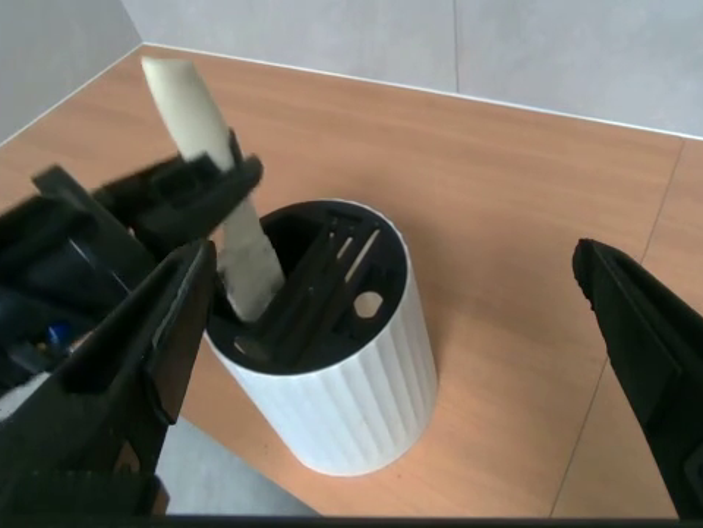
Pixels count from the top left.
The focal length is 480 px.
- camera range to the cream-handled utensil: 25.7 centimeters.
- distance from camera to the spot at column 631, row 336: 9.9 centimeters.
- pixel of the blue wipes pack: Not in view.
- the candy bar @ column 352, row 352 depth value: No candy bar visible.
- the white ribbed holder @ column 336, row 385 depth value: 30.3 centimeters.
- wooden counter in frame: Yep.
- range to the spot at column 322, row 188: 69.8 centimeters.
